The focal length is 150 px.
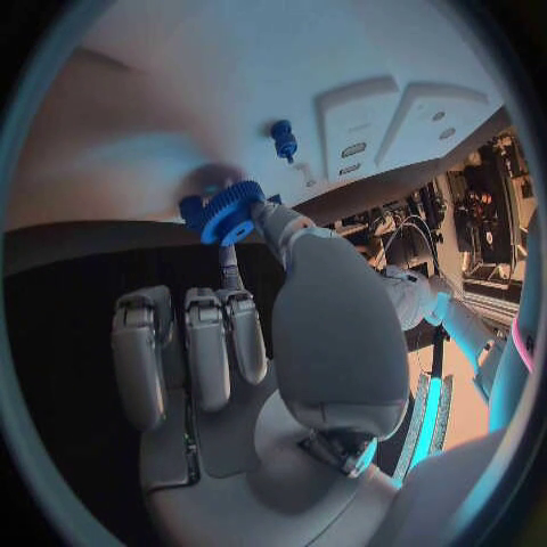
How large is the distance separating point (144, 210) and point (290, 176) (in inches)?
5.50

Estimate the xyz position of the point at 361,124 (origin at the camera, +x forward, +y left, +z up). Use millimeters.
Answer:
(77, -65, 83)

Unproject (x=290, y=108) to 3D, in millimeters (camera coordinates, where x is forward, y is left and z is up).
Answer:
(68, -12, 74)

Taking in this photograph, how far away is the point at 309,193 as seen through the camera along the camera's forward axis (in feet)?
0.677

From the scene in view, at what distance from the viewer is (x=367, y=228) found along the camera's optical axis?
135.8 centimetres

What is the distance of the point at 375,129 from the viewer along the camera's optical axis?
0.081 metres

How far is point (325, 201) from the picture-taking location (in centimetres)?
26.5

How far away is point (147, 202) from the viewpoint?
0.095 metres

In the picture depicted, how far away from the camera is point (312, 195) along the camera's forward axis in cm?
21.9

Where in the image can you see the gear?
(231,212)

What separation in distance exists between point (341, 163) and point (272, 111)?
9.1 cm

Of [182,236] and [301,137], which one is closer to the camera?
[301,137]

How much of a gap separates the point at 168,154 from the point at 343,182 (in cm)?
20.7

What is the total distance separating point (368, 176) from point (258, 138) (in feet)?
0.596

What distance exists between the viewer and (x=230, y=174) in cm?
11.3

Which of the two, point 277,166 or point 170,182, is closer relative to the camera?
point 170,182

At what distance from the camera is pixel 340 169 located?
138 mm

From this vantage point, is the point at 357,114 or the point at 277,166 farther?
the point at 277,166
